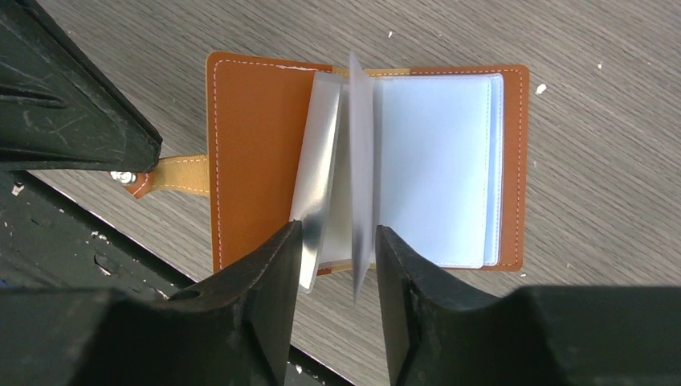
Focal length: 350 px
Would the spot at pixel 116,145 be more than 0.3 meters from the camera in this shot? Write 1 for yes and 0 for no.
0

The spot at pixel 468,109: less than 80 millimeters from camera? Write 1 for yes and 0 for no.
0

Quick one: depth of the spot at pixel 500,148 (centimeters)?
17.2 centimeters or so.

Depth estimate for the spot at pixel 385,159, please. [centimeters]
I'd estimate 17.4 centimeters.

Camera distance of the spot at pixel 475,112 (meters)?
Maybe 0.169 meters.

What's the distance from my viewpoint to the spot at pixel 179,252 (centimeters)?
Its depth is about 19.9 centimeters.

